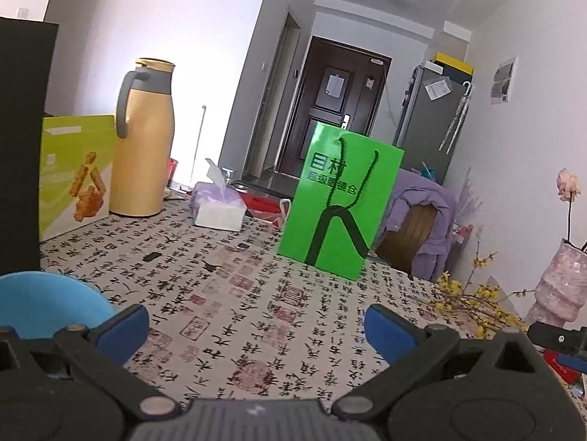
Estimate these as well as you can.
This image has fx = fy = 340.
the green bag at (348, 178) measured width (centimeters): 17.7
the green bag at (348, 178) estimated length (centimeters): 27.8
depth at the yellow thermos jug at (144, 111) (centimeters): 60.4
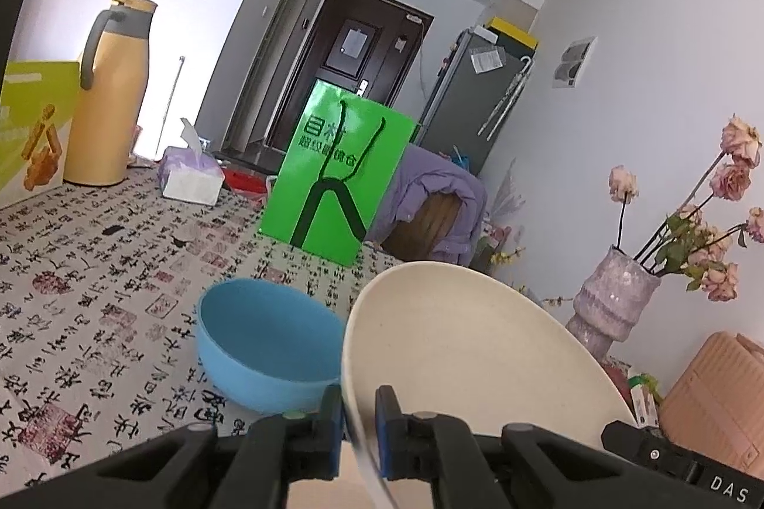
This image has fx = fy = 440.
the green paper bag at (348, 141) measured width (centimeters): 17.4
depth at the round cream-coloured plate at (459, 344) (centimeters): 23.4
